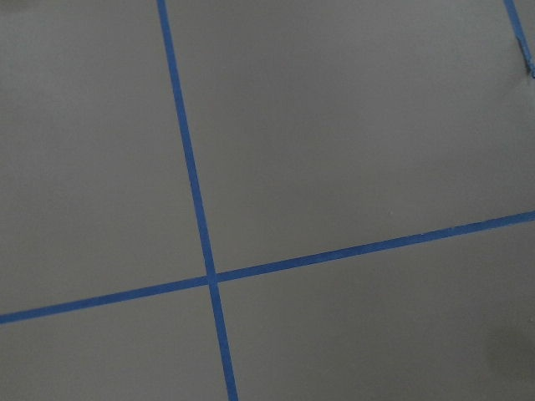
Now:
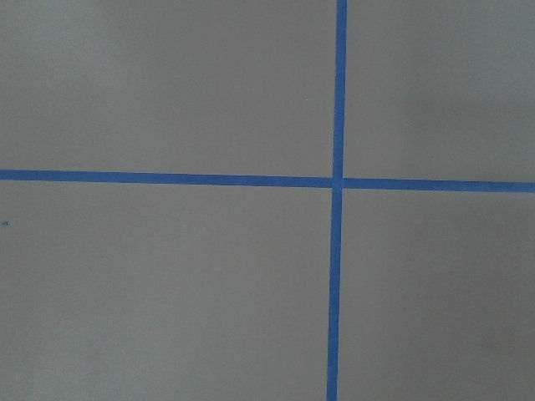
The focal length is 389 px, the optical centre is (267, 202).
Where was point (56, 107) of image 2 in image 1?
out of view
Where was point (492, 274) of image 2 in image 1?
[364, 329]
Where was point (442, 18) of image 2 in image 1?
[269, 124]
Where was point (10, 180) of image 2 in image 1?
out of view
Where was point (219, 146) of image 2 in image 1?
[106, 270]
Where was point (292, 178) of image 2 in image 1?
[173, 283]
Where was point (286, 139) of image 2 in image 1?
[161, 251]
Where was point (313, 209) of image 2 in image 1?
[196, 306]
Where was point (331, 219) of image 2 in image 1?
[213, 312]
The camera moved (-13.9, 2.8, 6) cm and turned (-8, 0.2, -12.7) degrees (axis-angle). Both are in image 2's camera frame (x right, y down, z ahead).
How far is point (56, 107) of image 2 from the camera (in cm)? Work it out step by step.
Same point in image 1: out of view, so can't triangulate
Depth by eye ≈ 37.4 cm
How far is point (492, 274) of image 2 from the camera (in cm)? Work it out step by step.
Same point in image 1: (364, 329)
Lens distortion: small
Without the rotation = (364, 329) rotated by (8, -0.2, 12.7) degrees = (336, 289)
Shift in x = 336 - 492 = -156 px
Pixels from centre = 336 - 267 = 69 px
Depth = (focal length * move right - pixels from centre * move ahead) / shift = (389 * (-13.9) - 69 * 6) / (-156) = (-5407.1 - 414) / (-156) = -5821.1 / (-156) = 37.3 cm
